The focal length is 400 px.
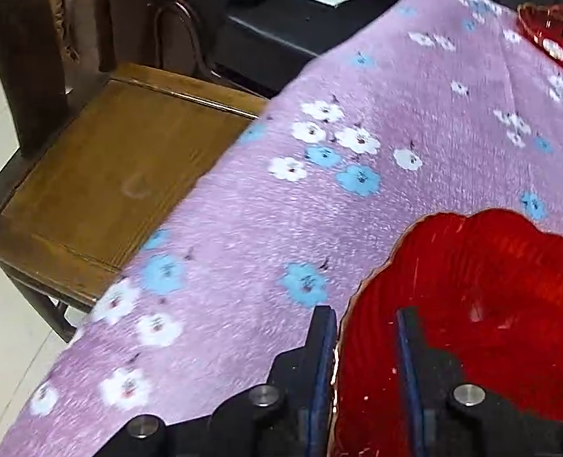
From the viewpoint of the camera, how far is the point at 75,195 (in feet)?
1.691

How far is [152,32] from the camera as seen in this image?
1.181 metres

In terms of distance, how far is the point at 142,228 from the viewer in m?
0.509

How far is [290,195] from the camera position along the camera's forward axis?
0.701ft

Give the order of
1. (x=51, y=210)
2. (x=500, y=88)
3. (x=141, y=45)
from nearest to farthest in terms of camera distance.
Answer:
(x=500, y=88) → (x=51, y=210) → (x=141, y=45)

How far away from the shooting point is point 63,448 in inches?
5.00

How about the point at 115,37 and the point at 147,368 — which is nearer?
the point at 147,368

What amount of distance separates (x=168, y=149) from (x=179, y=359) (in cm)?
48.4

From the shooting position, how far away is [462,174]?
0.838 ft

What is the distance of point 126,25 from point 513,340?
1.289m

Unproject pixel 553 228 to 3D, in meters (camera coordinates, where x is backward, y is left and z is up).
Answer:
(-0.249, -0.201, -0.001)

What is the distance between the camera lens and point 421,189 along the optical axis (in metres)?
0.238

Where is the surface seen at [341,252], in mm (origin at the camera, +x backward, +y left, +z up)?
(-200, -30, -12)

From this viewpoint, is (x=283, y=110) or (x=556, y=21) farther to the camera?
(x=556, y=21)

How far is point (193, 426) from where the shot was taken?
0.077 metres

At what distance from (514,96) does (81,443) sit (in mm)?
444

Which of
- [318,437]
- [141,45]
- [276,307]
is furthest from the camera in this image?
[141,45]

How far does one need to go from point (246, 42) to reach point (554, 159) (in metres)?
0.920

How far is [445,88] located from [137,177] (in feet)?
1.400

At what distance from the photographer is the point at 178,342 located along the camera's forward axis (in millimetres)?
161

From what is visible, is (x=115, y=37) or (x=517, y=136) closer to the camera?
(x=517, y=136)

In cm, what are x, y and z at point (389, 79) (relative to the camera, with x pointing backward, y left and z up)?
(-29.5, -8.3, 11.9)

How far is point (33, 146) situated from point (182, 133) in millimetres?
250
